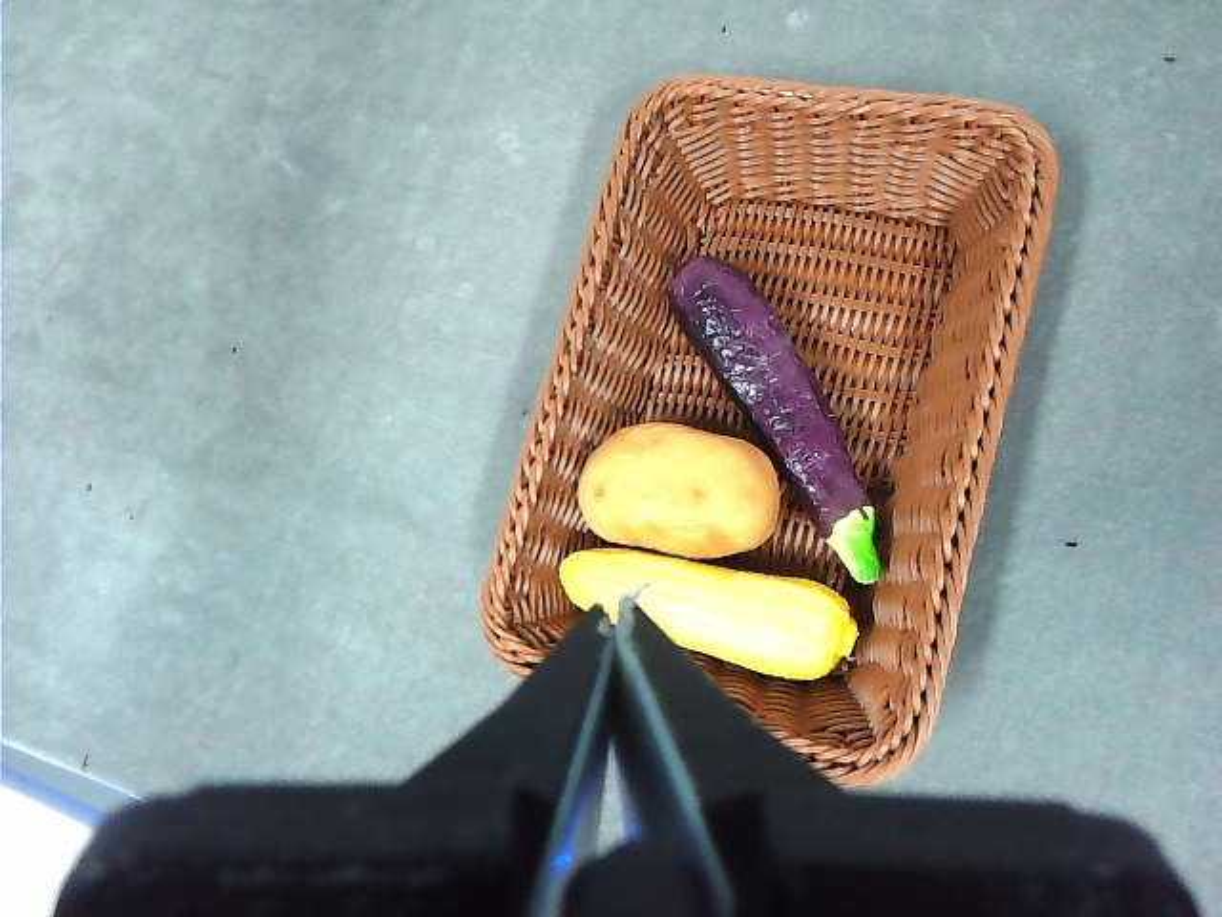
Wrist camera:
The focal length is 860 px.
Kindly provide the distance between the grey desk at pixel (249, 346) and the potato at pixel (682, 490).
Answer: 30.6 centimeters
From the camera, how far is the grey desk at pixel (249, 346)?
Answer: 52.0 centimeters
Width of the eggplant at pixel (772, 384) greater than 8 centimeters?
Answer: no
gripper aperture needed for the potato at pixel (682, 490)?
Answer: 5.5 centimeters
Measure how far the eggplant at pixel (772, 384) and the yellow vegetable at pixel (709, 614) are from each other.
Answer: 10.6 centimeters
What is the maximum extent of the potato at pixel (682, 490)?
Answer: 8.9 centimeters
